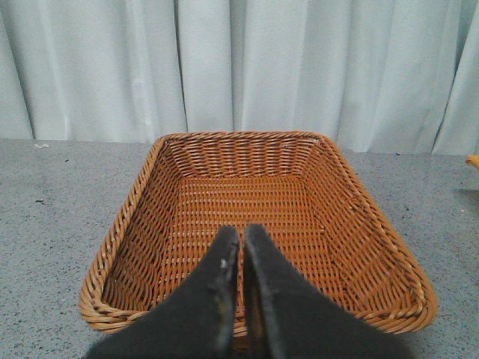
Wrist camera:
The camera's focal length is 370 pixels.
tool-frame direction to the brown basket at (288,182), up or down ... down
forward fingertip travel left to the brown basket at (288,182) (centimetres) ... 36.3
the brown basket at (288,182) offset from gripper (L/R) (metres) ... 0.072 to the right
